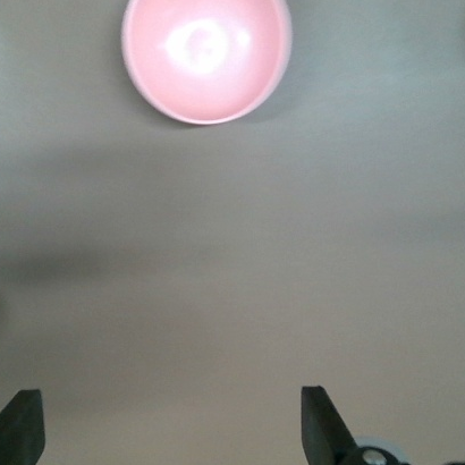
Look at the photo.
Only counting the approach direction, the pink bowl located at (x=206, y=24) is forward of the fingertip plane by 10.3 inches.
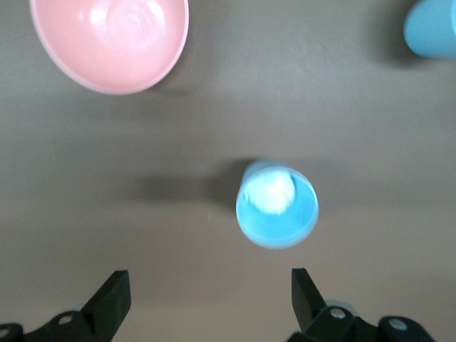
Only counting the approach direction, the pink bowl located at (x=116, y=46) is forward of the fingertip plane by 5.7 inches.
